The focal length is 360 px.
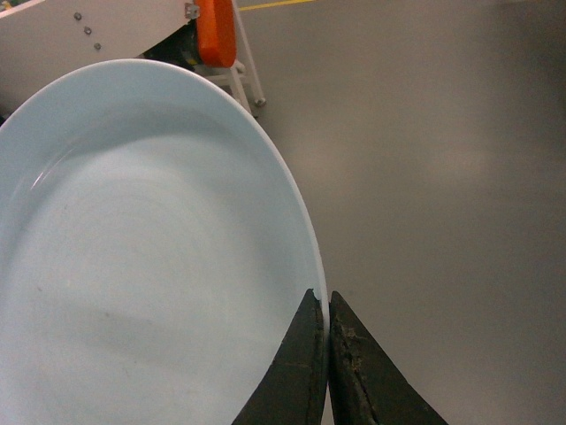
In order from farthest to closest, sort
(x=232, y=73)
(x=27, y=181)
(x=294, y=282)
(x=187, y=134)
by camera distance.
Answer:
(x=232, y=73) > (x=27, y=181) > (x=187, y=134) > (x=294, y=282)

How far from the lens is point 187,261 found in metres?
0.128

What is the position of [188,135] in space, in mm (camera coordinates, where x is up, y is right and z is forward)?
(32, -37, 132)

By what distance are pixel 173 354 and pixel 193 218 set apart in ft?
0.159

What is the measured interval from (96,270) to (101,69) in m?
0.077

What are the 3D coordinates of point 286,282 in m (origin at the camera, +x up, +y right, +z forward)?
(-0.020, -0.001, 0.111)

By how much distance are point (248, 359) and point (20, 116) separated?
0.423ft

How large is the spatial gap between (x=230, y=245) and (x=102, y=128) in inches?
2.99

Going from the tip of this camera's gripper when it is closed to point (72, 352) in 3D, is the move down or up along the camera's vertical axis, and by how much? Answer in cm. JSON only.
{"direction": "down", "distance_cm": 2.9}

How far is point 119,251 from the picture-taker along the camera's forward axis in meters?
0.139

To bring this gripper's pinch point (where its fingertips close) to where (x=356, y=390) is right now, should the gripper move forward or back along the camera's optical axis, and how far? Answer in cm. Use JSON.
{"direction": "back", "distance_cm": 3.3}

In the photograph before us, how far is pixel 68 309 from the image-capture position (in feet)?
0.472

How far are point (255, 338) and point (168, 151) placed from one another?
0.252 feet

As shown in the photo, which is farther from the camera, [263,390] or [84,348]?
[84,348]

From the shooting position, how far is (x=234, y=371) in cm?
11.5

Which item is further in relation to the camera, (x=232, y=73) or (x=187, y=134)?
(x=232, y=73)

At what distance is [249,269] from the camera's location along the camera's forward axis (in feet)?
0.393

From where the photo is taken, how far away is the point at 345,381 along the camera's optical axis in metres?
0.075

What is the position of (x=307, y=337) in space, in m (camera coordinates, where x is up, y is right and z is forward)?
(-0.026, 0.004, 0.078)

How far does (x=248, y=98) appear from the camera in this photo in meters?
1.940

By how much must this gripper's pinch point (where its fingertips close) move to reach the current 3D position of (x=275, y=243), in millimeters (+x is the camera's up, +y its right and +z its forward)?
(16, -13, 14)

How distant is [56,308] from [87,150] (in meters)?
0.067

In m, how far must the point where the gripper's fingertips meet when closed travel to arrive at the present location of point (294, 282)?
0.011

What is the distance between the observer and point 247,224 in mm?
121

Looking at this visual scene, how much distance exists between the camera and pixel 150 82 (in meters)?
0.127

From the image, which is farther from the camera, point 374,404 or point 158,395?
point 158,395

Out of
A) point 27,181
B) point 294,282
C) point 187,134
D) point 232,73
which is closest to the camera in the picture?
point 294,282
